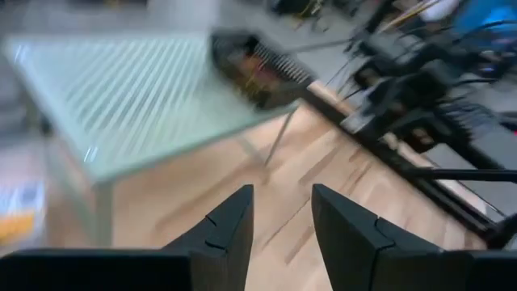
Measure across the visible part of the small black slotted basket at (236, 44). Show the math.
Physical size ≈ 16.6 cm
Opposite edges: (213, 32), (295, 100)
Apparent size = √((295 − 213)² + (100 − 32)²) = 107 px
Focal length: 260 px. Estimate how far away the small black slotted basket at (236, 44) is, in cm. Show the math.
Distance = focal length × physical size ÷ apparent size = 260 × 16.6 ÷ 107 = 40.3 cm
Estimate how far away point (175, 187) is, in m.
0.426
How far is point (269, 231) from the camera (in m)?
0.430
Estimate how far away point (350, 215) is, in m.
0.076
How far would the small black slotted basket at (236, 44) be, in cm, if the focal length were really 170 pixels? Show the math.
Distance = focal length × physical size ÷ apparent size = 170 × 16.6 ÷ 107 = 26.4 cm
